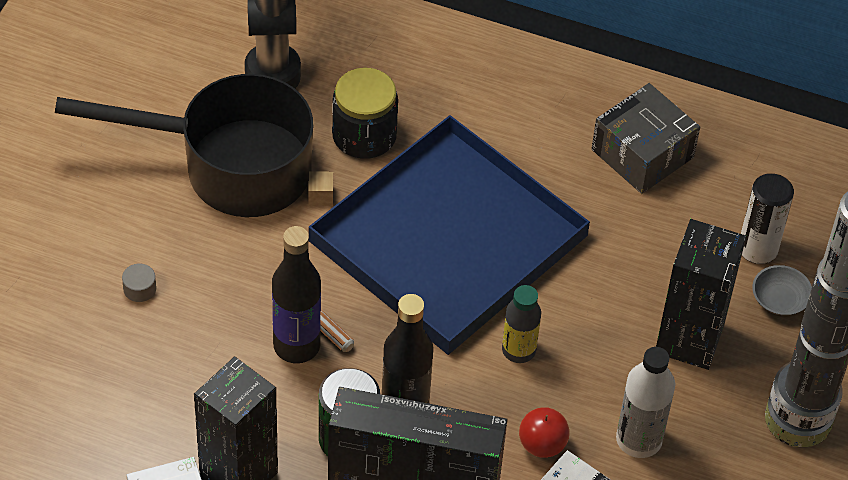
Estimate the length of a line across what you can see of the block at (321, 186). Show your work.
Real size ≈ 4.4 cm
Endpoints: (321, 172), (321, 205)
Size in the image = 205 - 172 = 33 px
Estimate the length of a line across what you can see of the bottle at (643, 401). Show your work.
Real size ≈ 5.6 cm
Endpoints: (624, 397), (670, 407)
Size in the image = √((670 - 624)² + (407 - 397)²) = 47 px
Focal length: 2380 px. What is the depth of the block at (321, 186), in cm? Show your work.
Depth = focal length · real size / size in the image = 2380 · 4.4 / 33 = 317.3 cm
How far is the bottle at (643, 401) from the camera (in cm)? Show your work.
Depth = focal length · real size / size in the image = 2380 · 5.6 / 47 = 283.6 cm
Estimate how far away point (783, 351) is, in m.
3.05
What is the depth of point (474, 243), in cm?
312.8
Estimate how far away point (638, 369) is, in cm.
284.3
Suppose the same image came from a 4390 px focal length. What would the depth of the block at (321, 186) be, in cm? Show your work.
Depth = focal length · real size / size in the image = 4390 · 4.4 / 33 = 585.3 cm
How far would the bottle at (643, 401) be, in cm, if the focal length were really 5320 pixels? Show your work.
Depth = focal length · real size / size in the image = 5320 · 5.6 / 47 = 633.9 cm
